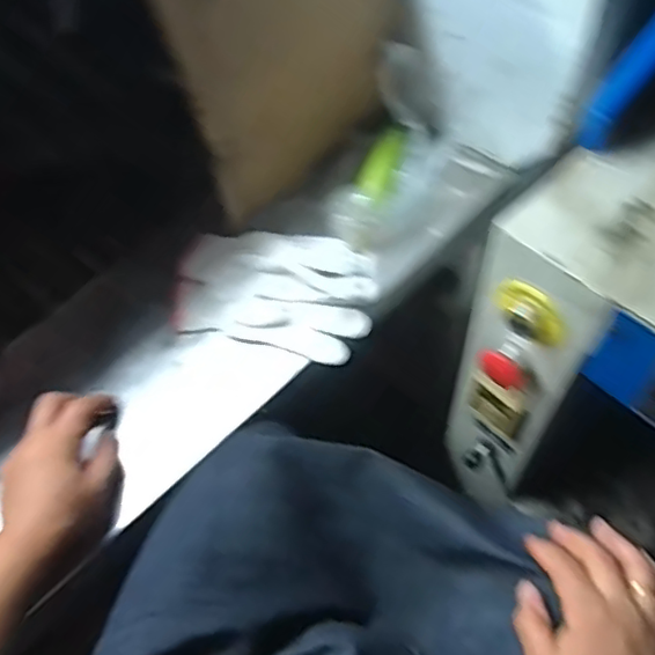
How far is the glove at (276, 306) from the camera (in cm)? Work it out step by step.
Edge pixels: (178, 278), (371, 321)
Real span ≈ 19.7 cm
Span in the image = √((371 − 178)² + (321 − 278)²) = 198 px
Focal length ≈ 680 px
Distance from the camera = focal length × real span / span in the image = 680 × 19.7 / 198 = 67.7 cm
